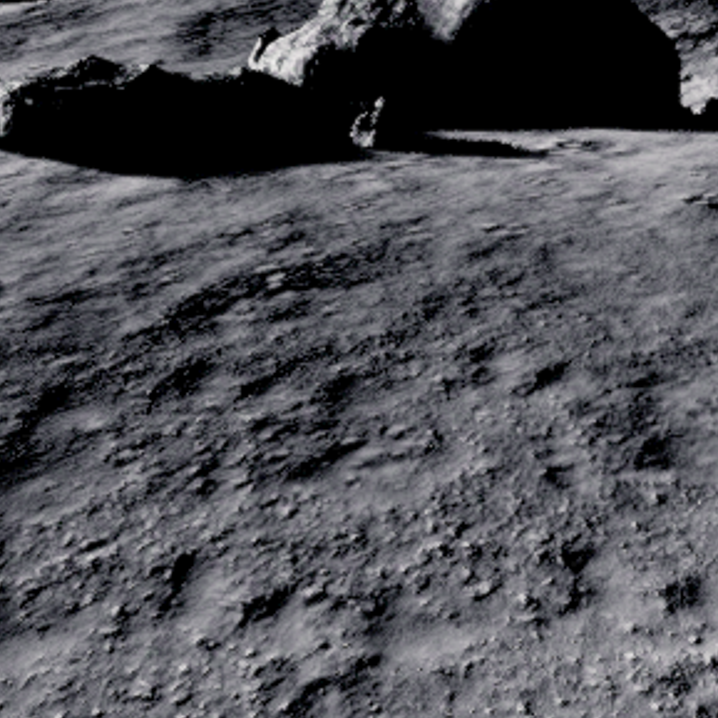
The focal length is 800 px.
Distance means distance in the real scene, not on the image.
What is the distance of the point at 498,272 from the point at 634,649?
817 cm

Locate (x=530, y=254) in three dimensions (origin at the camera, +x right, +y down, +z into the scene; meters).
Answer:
(2.89, -1.76, 15.40)

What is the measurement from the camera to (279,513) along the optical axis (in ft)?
29.8

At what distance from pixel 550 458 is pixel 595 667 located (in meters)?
3.12

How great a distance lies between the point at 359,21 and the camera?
1153 inches

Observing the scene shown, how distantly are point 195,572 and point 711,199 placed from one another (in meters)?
14.1

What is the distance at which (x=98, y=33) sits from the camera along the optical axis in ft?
205

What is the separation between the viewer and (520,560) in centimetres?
865

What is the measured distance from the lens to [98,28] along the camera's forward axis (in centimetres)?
6413

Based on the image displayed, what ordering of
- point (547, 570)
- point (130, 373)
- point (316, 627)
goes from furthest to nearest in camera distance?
1. point (130, 373)
2. point (547, 570)
3. point (316, 627)

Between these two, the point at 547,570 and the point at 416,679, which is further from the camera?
the point at 547,570

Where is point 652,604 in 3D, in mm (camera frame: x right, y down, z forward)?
(2778, 2443, 8211)

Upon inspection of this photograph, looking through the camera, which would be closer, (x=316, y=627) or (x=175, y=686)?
(x=175, y=686)

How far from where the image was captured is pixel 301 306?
533 inches

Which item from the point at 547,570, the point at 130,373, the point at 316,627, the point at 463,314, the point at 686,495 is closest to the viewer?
the point at 316,627

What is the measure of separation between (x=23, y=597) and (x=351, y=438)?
4.56 metres

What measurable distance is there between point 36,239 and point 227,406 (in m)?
7.47

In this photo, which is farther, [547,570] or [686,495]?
[686,495]

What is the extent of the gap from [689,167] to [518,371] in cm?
1047

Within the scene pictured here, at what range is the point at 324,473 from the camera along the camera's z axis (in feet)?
32.0

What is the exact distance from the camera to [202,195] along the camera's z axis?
1822cm

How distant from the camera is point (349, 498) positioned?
30.8ft

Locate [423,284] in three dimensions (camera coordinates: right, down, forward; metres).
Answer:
(0.98, -1.20, 14.31)
